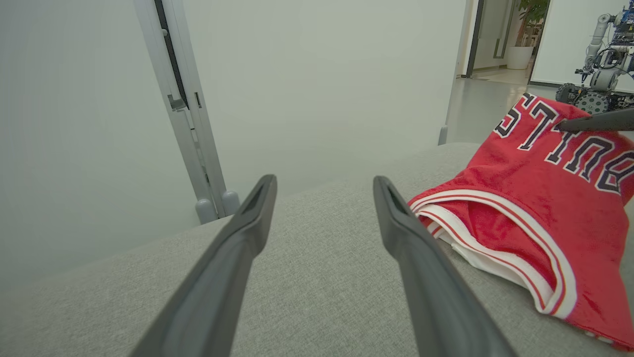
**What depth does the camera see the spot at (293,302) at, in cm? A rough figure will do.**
Around 21 cm

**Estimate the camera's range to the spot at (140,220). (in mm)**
Around 570 mm

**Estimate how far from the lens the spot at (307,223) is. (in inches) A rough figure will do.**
Around 12 in

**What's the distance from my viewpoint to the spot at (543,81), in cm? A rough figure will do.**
Around 326 cm

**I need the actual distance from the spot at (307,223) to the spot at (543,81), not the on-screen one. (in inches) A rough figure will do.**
Around 179 in

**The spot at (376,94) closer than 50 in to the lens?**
Yep

